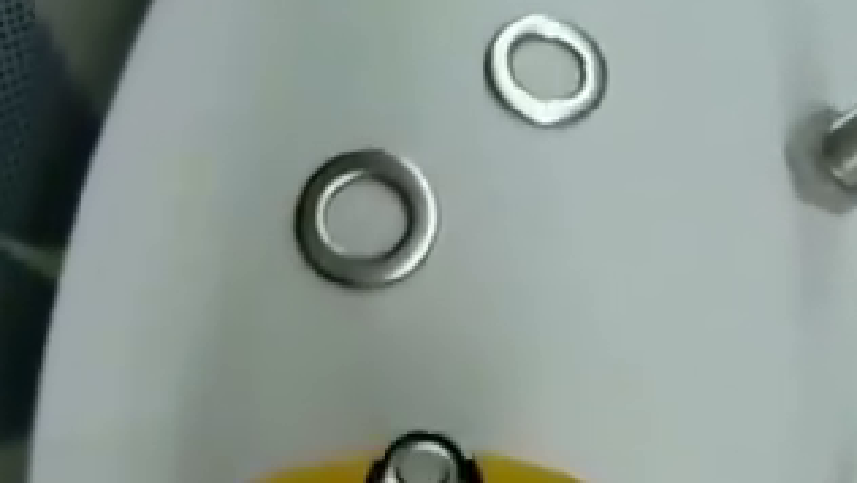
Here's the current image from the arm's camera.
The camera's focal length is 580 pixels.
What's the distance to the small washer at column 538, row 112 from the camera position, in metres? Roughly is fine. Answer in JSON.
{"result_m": 0.15}
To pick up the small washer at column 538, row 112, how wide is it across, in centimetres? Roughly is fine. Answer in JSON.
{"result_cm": 3}
